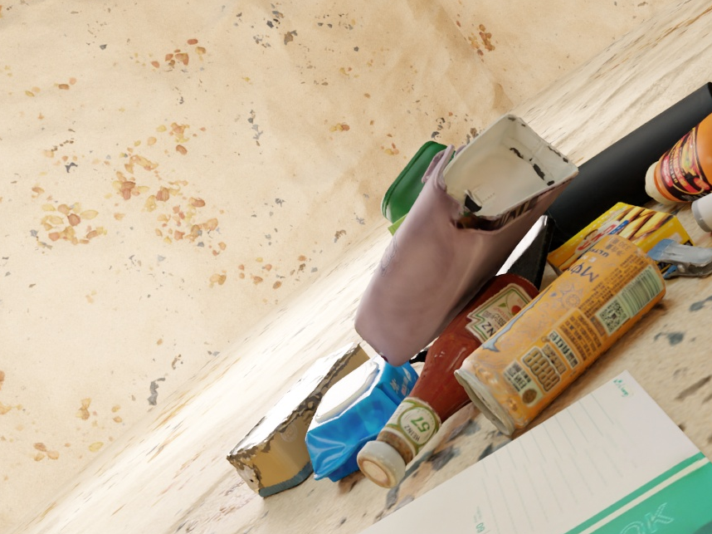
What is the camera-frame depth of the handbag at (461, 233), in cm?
65.8
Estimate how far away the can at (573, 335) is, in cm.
50.7
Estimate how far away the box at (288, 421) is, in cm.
78.6
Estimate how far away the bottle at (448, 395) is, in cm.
58.2
